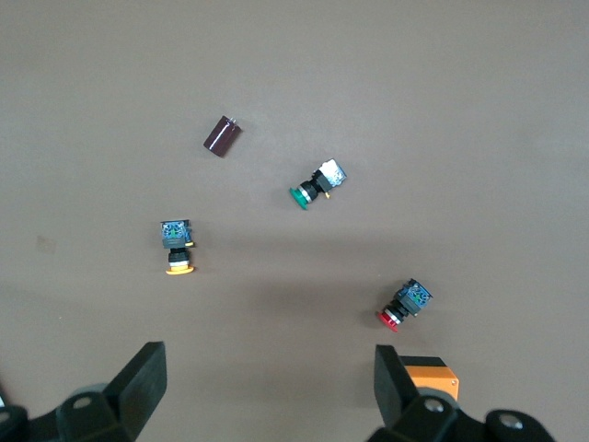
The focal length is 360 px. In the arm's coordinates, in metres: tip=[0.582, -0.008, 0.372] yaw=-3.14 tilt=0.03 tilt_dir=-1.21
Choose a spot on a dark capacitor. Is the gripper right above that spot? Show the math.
Dark capacitor: pixel (225, 131)
Where the gripper would land: (290, 241)
Error right in the image ~ -0.087 m
Error up in the image ~ 0.160 m
Image right, in the arm's axes = (cos(yaw), sin(yaw)) = (cos(-3.14), sin(-3.14)) = (-1.000, -0.002)
Image up, in the arm's axes = (-sin(yaw), cos(yaw)) = (0.002, -1.000)
Move = error right * image right + error up * image up = -0.087 * (-1.000, -0.002) + 0.160 * (0.002, -1.000) = (0.087, -0.160) m
Target = tip + move = (0.582, -0.008) + (0.087, -0.160) = (0.669, -0.168) m
Distance to move = sqrt(0.087**2 + (-0.160)**2) = 0.182 m
Lined up (within 0.02 m)? 0.182 >= 0.02, so no
